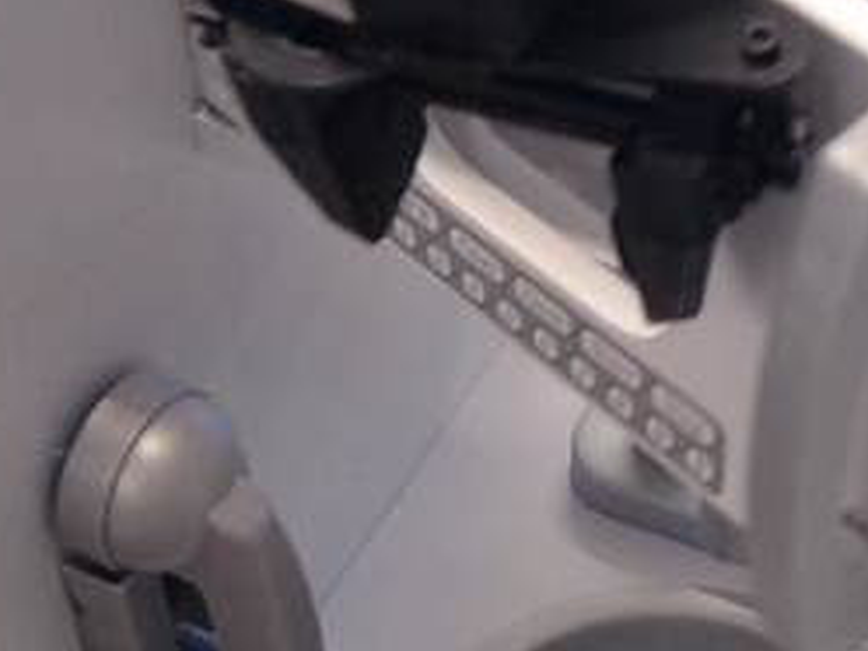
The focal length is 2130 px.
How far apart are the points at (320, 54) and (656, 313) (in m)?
0.07
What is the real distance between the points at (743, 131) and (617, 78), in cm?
2.3
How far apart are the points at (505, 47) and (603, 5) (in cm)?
1.6
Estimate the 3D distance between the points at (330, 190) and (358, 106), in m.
0.01
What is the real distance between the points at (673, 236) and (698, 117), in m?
0.02
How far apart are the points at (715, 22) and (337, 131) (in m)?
0.07
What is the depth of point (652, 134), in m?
0.31
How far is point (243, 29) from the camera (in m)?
0.33
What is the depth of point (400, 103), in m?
0.36
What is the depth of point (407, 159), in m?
0.37
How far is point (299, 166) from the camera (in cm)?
35.1
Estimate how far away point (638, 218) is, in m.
0.32
